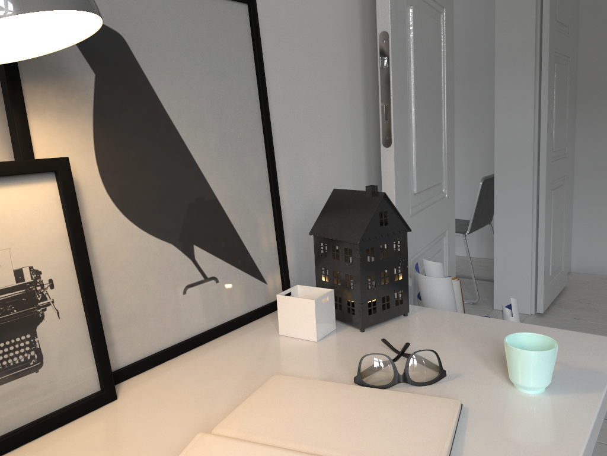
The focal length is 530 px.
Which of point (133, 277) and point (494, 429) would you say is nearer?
point (494, 429)

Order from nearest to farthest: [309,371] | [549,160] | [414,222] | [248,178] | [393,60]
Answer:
[309,371] < [248,178] < [393,60] < [414,222] < [549,160]

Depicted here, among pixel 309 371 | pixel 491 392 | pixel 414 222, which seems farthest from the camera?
pixel 414 222

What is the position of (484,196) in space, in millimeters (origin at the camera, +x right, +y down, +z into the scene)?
(1156, -187, 3355)

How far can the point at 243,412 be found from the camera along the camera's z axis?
64 cm

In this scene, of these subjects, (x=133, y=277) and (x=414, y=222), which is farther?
(x=414, y=222)

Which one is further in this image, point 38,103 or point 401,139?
point 401,139

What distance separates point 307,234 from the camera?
1282 mm

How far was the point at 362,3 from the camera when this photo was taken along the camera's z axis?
55.8 inches

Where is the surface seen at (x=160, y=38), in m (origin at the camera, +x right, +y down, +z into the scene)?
(-0.23, -0.30, 0.85)

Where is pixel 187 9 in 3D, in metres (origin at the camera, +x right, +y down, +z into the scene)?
(-0.20, -0.37, 0.89)

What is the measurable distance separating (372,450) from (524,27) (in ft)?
9.45

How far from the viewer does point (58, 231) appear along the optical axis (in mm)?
684

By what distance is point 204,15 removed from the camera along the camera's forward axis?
3.02 feet

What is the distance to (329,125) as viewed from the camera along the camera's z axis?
1.33 metres

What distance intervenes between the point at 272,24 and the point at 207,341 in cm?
68

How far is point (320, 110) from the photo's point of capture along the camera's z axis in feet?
4.25

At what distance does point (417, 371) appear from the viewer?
2.33ft

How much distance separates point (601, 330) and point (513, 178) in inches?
37.1

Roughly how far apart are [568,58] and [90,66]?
318cm

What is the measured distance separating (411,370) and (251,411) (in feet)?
0.73

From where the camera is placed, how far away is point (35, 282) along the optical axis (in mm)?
655

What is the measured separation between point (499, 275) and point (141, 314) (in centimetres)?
276
